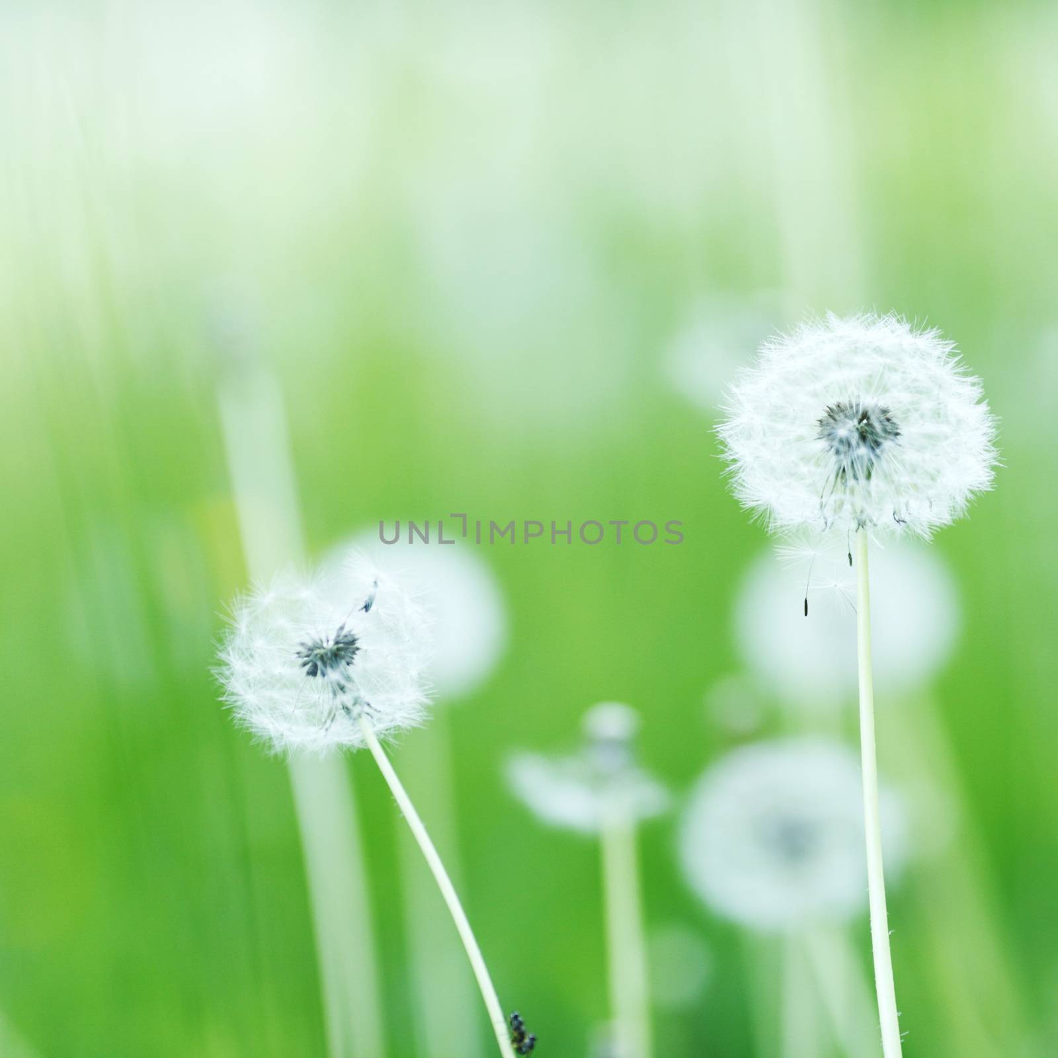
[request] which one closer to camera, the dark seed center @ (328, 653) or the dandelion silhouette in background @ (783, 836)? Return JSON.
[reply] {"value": "dark seed center"}
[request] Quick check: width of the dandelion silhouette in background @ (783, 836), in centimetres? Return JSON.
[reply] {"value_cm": 4.6}
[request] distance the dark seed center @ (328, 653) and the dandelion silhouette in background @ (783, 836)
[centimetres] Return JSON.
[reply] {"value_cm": 11.8}
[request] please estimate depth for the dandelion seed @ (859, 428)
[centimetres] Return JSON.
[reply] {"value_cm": 21.0}
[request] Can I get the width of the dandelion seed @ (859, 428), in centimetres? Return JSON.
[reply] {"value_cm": 4.3}
